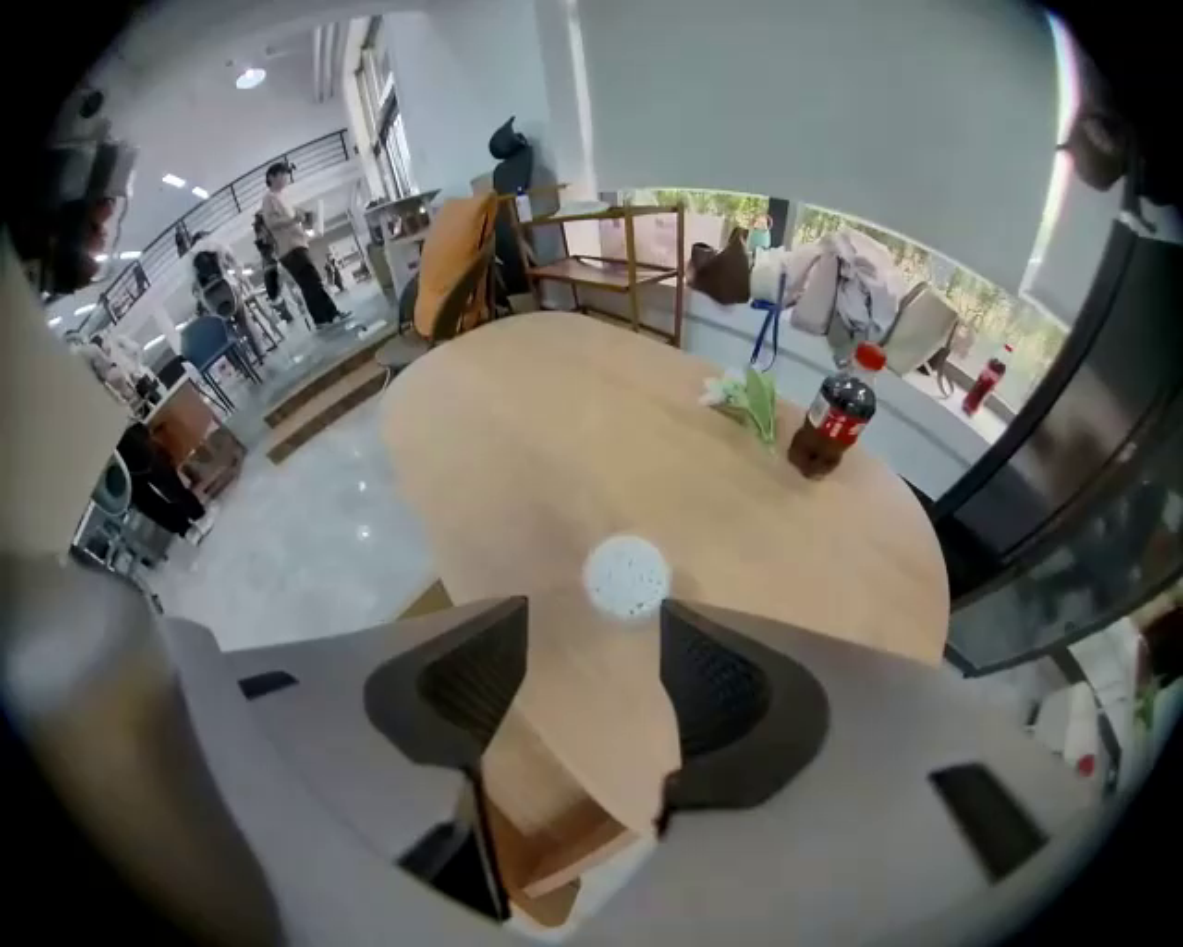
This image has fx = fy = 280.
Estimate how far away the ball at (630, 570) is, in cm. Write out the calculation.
Physical span ≈ 5.6 cm
Opposite edges: (608, 616), (646, 540)
Apparent span = √((646 - 608)² + (616 - 540)²) = 85 px
Depth = focal length · physical span / apparent span = 280 · 5.6 / 85 = 18.4 cm
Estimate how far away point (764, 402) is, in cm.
31.5
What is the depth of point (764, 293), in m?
0.76
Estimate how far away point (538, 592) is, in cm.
23.7
